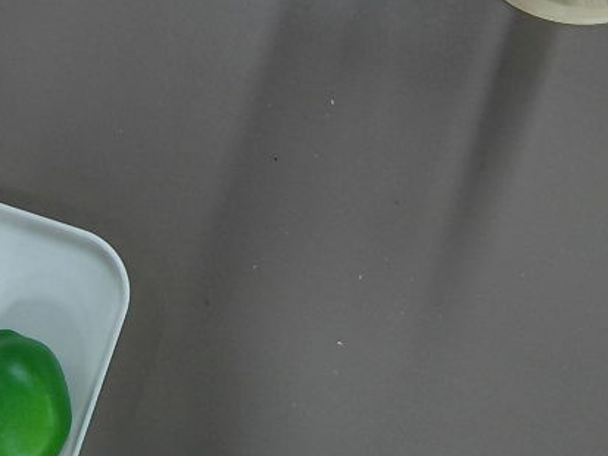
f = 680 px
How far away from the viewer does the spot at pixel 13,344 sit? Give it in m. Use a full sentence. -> The depth of the spot at pixel 13,344 is 0.328 m.
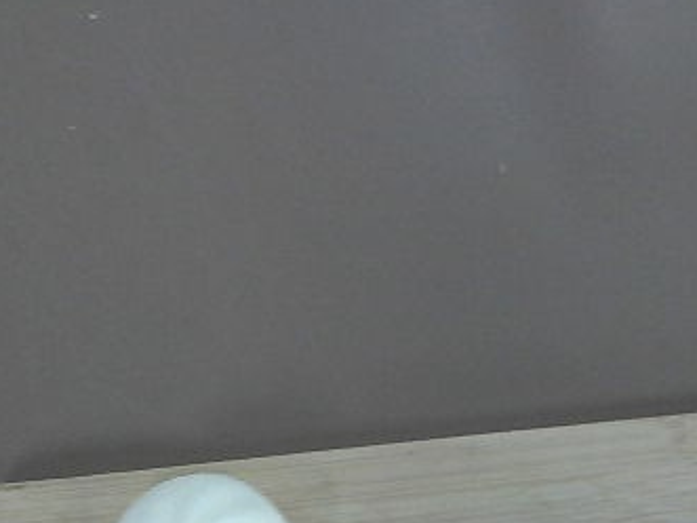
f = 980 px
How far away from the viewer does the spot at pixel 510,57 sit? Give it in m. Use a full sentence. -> The depth of the spot at pixel 510,57 is 0.385 m.
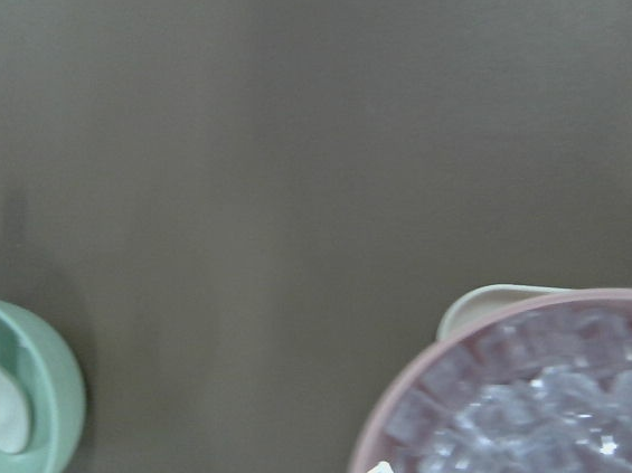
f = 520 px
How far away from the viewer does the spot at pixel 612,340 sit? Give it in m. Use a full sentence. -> The depth of the spot at pixel 612,340 is 0.209 m.
